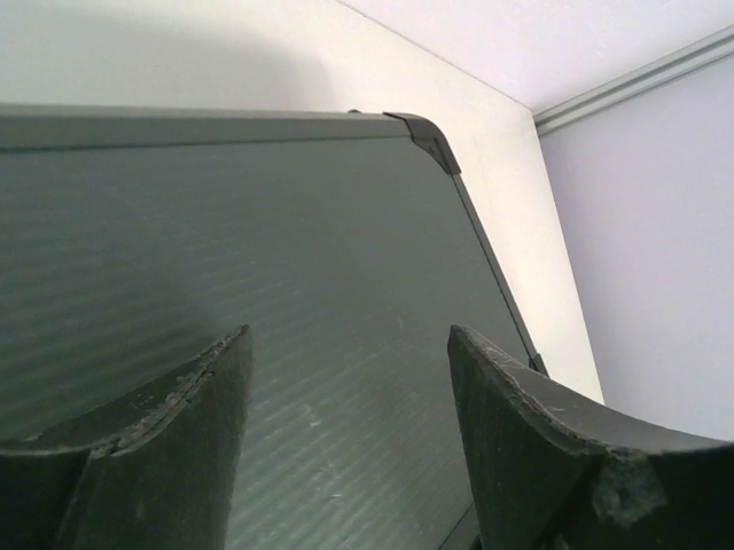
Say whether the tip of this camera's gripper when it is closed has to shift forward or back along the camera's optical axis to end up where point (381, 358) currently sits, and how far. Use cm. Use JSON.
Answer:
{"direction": "forward", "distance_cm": 5.6}

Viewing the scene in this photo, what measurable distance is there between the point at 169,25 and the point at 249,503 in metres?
0.275

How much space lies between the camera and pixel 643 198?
71.8 cm

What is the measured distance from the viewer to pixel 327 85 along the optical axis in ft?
1.288

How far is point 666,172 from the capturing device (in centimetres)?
69.7

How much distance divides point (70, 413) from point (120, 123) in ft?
0.305

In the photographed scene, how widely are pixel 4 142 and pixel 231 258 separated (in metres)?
0.072

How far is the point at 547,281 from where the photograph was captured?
651 mm

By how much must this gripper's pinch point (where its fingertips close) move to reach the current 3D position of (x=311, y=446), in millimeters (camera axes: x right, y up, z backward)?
(-14, -40, -18)

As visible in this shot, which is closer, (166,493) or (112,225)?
(166,493)

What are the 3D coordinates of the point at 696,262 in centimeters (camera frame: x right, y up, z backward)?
(45.1, 1.6, -67.9)

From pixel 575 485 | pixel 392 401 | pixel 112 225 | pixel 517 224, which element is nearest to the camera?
pixel 575 485

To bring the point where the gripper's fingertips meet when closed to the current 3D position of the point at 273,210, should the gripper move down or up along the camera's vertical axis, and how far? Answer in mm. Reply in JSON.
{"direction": "up", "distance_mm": 44}

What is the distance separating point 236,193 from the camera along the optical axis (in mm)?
183

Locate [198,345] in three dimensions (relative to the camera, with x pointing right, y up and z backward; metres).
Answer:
(-0.053, -0.022, -0.152)

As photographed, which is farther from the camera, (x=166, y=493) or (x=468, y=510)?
(x=468, y=510)

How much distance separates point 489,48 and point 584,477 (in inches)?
23.29

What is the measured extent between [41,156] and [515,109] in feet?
2.222

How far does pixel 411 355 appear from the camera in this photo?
8.63 inches

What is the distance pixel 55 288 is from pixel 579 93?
775 millimetres

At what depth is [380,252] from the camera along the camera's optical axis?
230 mm

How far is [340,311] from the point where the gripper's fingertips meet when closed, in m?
0.050

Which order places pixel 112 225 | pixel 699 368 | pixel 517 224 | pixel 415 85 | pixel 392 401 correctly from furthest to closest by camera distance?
pixel 699 368 > pixel 517 224 > pixel 415 85 > pixel 392 401 > pixel 112 225

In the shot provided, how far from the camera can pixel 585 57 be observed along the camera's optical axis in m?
0.637

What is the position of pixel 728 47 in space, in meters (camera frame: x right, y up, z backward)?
(0.465, 0.293, -0.639)

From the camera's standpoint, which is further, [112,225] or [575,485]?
[112,225]

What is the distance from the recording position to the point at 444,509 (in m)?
0.200
